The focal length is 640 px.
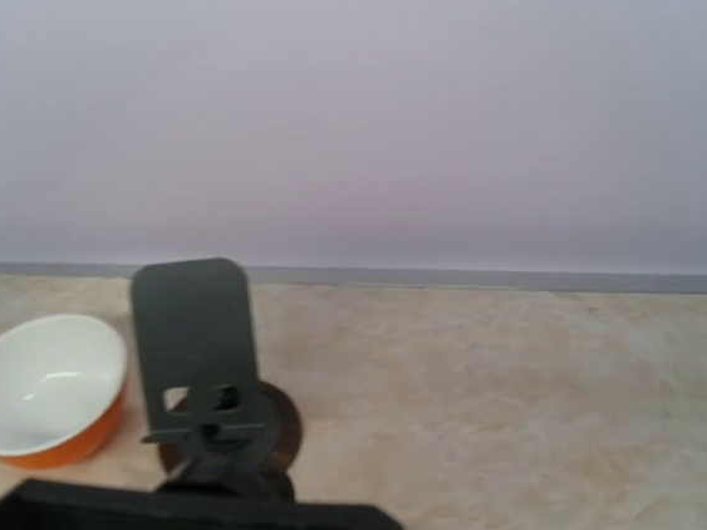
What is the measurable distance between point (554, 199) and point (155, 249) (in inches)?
13.81

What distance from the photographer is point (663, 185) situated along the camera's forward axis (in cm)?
47.7

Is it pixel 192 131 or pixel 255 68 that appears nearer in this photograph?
pixel 255 68

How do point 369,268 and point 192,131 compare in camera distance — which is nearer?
point 192,131

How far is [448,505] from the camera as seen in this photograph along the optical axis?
0.36 meters

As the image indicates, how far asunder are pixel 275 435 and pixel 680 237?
0.37 m

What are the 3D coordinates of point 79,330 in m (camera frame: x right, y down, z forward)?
(-0.189, 0.045, 0.422)

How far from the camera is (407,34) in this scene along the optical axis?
0.43 m

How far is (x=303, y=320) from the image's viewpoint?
49.1 cm

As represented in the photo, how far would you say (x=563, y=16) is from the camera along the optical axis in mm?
407

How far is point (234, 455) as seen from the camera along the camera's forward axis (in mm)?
387

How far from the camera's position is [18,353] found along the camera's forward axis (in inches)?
16.27

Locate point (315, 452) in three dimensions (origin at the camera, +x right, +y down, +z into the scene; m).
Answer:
(-0.024, 0.118, 0.395)

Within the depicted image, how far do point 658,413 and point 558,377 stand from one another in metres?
0.07

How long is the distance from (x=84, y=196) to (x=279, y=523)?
516 millimetres

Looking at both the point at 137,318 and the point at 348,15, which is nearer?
the point at 137,318

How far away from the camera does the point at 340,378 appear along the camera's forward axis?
0.44m

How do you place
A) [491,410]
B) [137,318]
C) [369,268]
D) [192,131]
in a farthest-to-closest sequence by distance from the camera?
[369,268]
[192,131]
[491,410]
[137,318]

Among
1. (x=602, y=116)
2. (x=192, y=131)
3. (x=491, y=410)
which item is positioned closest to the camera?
(x=491, y=410)

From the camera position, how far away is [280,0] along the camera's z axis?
421 mm

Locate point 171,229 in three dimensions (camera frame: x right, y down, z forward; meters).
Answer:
(-0.161, -0.032, 0.555)

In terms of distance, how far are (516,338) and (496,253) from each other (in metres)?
0.10

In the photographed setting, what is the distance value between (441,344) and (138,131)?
29.0cm
